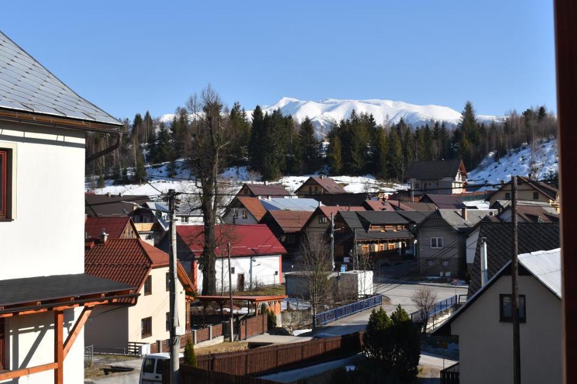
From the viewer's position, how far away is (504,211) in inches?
2203

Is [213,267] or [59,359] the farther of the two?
[213,267]

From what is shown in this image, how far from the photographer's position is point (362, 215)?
223ft

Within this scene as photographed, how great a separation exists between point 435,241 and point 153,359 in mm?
39844

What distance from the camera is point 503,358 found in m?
19.8

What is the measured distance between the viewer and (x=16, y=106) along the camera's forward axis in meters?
11.4

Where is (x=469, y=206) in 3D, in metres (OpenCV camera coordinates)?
(20.74, 1.64, 74.06)

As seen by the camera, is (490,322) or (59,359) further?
(490,322)

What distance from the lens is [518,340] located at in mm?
16034

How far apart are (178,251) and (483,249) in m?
32.8

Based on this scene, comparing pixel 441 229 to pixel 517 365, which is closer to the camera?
pixel 517 365

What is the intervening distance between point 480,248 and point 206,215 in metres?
20.9

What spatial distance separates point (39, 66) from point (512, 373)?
15.7 metres

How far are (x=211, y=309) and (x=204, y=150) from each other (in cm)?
1003

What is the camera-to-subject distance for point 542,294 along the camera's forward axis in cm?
1899

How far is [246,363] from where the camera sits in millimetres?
25695

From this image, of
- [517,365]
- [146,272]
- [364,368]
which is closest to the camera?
[517,365]

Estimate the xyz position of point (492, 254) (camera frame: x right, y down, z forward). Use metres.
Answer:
(8.28, 2.54, 26.25)

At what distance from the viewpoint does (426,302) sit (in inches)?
1444

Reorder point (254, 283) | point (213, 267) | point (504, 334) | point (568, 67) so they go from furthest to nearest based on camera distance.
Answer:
1. point (254, 283)
2. point (213, 267)
3. point (504, 334)
4. point (568, 67)

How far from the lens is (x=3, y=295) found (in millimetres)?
10704

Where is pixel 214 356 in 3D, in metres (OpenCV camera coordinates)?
(-2.77, 6.11, 24.33)

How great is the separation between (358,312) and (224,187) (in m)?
12.5
